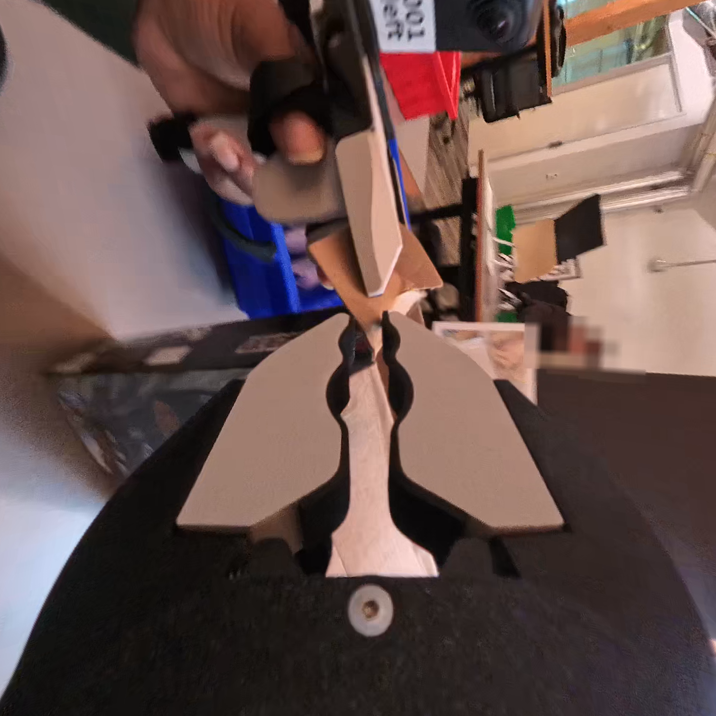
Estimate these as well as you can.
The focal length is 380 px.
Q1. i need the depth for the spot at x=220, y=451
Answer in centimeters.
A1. Approximately 7.8 cm.

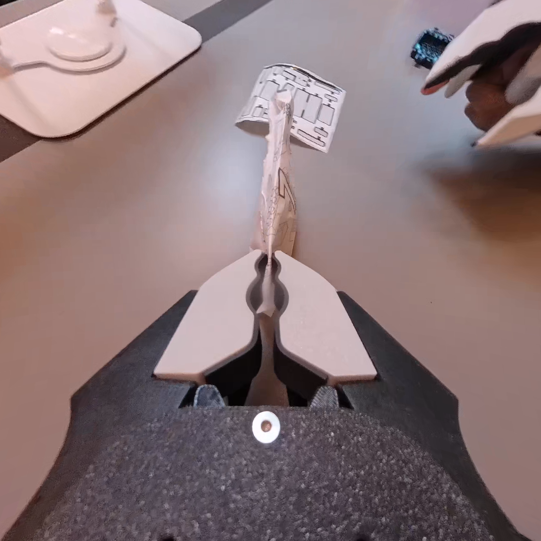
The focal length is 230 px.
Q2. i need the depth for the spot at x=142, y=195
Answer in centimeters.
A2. Approximately 19.9 cm.

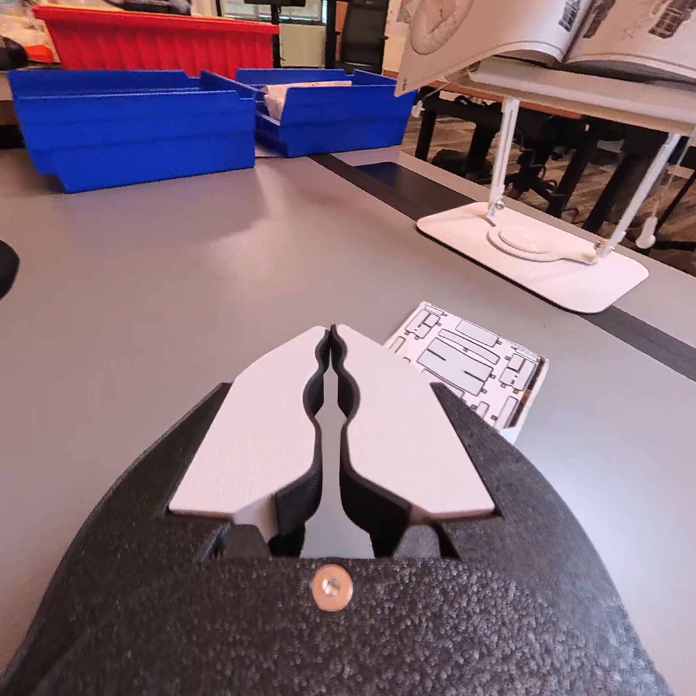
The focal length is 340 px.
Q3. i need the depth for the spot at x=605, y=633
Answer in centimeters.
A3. Approximately 5.0 cm.

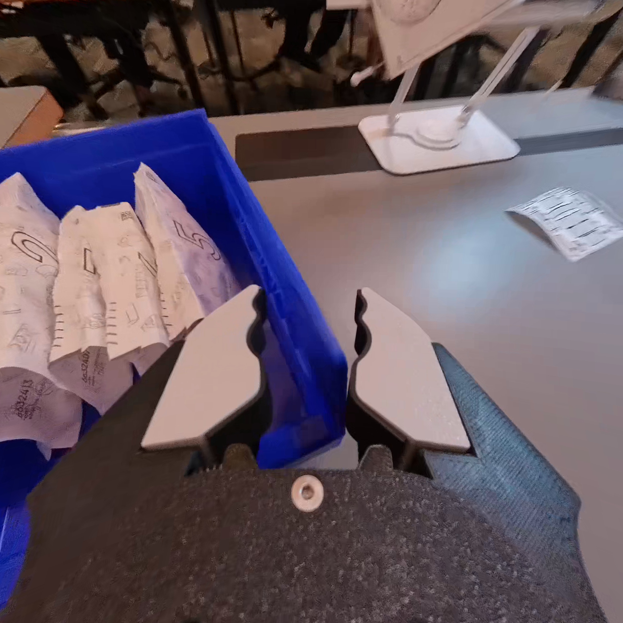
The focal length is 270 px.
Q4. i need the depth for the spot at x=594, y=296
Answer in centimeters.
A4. Approximately 28.9 cm.

